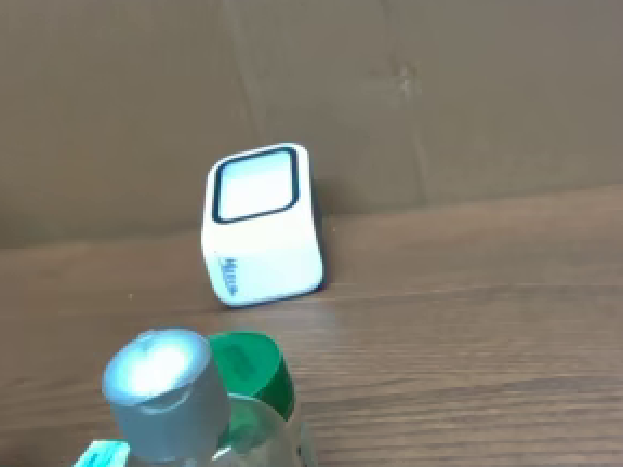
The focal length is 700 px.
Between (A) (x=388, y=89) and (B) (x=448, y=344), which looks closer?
(B) (x=448, y=344)

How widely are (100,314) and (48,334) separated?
0.152 feet

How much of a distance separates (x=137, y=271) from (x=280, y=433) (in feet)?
1.600

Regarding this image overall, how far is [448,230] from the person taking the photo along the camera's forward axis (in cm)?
58.5

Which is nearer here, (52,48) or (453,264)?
(453,264)

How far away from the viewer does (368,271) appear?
21.74 inches

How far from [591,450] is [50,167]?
0.643m

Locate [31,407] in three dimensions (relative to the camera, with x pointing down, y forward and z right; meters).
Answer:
(0.125, 0.494, -0.202)

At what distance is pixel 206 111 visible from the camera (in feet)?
2.220

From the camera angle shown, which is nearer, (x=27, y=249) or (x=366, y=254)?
(x=366, y=254)

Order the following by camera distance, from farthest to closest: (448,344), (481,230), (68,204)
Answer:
1. (68,204)
2. (481,230)
3. (448,344)

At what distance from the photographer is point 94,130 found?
2.410 feet

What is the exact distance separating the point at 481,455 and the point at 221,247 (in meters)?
0.262

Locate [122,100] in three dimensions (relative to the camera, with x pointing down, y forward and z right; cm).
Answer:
(-13.3, 70.3, -19.1)

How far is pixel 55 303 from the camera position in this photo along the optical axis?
656mm

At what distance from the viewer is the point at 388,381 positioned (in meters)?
0.421

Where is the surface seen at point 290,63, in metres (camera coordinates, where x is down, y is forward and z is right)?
(-0.149, 0.624, -0.019)

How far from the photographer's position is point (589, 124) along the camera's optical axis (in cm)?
56.2

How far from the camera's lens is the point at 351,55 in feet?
1.972

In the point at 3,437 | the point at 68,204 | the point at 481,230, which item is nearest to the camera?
the point at 3,437

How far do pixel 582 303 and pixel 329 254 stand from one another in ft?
0.729

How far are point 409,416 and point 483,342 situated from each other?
75 millimetres

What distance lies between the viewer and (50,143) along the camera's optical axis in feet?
2.510
